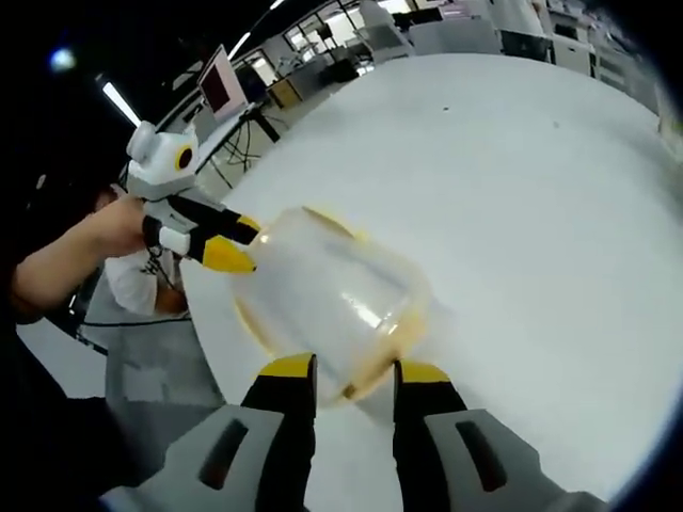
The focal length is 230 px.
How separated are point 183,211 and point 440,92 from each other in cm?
53.2

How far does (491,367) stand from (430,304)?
0.08m

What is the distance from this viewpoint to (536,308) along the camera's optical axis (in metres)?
0.14

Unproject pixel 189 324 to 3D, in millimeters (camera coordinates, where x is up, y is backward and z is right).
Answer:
(-128, -351, -317)

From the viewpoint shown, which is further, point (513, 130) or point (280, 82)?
point (280, 82)

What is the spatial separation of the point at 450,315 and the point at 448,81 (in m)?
0.56

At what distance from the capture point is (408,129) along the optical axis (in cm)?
33.3

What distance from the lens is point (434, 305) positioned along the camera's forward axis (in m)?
0.18

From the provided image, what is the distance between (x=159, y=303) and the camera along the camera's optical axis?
57.6cm

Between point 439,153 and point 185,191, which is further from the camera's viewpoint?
point 439,153

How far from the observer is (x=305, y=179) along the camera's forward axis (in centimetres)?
38.6

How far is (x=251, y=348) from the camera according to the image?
0.25 meters

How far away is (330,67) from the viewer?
3.39m

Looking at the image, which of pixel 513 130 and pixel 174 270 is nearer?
pixel 513 130

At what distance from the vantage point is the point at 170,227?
0.15 meters

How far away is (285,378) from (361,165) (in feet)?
1.05

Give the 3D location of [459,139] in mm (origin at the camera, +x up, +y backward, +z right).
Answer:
(176, -269, 160)

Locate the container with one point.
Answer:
(330, 299)
